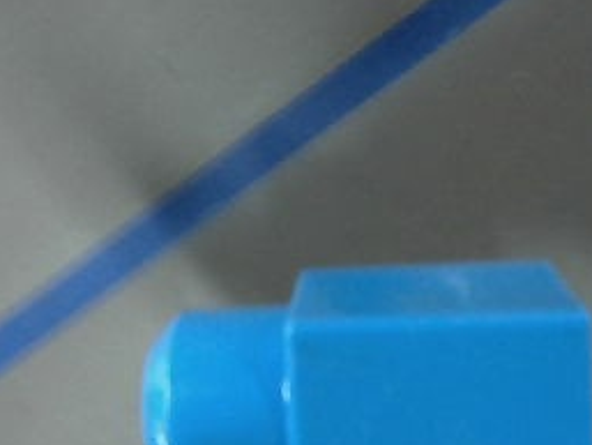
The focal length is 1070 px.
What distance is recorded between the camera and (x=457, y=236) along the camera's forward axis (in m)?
0.24

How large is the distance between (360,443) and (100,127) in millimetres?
135

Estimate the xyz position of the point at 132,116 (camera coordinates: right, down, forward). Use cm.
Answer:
(-3.8, -2.4, 24.5)

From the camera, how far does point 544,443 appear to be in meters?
0.13

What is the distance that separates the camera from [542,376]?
0.13 meters

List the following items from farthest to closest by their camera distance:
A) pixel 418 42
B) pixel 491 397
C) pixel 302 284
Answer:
pixel 418 42, pixel 302 284, pixel 491 397

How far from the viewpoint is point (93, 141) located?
0.25 m

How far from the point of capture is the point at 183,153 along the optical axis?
246mm

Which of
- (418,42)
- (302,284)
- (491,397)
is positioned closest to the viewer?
(491,397)

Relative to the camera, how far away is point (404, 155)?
9.48 inches

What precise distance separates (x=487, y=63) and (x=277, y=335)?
0.368 ft

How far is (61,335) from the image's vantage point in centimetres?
25.5

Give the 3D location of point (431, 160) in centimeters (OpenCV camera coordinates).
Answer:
(3.1, -1.4, 24.0)

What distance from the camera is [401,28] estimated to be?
236mm

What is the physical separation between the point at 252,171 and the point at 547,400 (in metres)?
0.13

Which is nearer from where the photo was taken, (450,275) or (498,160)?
(450,275)

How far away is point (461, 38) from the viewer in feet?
0.77

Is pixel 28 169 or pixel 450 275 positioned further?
pixel 28 169

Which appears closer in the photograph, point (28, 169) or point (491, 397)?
point (491, 397)

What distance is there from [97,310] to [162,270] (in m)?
0.02

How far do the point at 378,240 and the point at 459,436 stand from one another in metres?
0.12

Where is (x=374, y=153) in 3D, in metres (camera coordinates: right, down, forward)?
(0.018, -0.016, 0.241)

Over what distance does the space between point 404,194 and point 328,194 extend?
17mm
